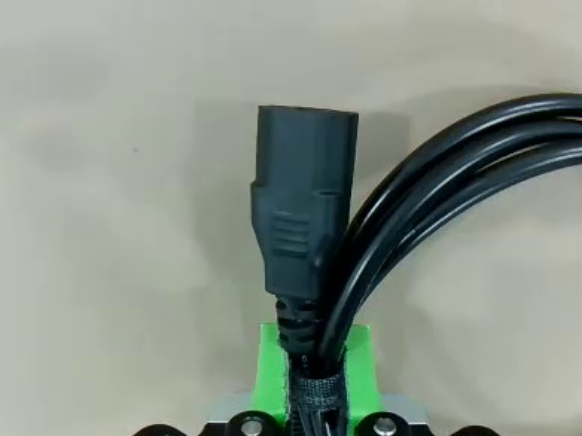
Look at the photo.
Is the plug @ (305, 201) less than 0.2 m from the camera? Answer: Yes
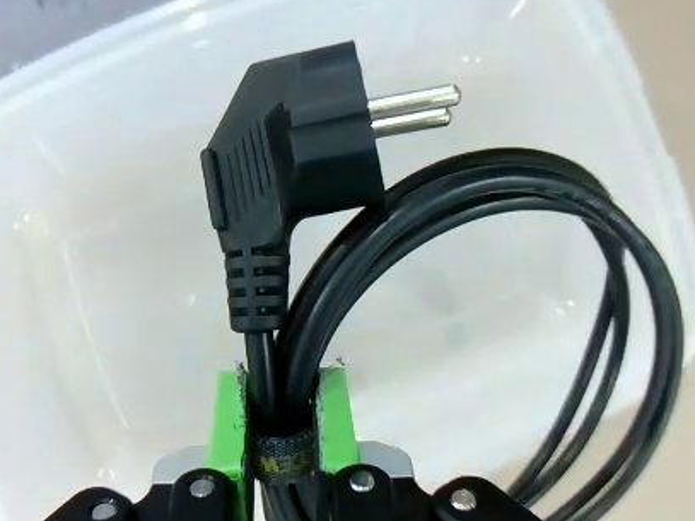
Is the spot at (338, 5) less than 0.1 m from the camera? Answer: No
